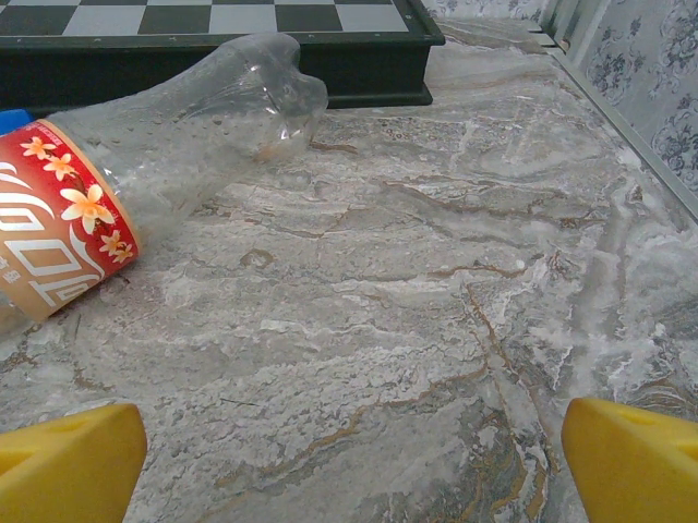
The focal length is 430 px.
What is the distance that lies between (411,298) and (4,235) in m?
0.15

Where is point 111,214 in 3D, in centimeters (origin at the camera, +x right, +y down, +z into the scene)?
(-8.5, -1.7, 15.1)

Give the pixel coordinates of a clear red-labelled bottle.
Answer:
(165, 143)

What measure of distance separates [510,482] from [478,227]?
0.388ft

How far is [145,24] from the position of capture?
249 millimetres

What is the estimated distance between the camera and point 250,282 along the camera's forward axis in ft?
0.61

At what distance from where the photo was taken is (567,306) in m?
0.19

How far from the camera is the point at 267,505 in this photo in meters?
0.13

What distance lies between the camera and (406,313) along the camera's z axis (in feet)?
0.60

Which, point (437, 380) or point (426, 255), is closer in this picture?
point (437, 380)

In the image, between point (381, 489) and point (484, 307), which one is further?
point (484, 307)

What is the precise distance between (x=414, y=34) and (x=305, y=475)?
247mm

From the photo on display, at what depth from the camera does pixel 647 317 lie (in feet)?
0.61

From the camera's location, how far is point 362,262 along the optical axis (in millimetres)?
198

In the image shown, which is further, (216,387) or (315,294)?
(315,294)

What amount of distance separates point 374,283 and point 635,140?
0.21 metres

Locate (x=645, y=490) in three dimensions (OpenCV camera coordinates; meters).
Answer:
(0.049, 0.038, 0.070)

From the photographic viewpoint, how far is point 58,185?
0.462ft
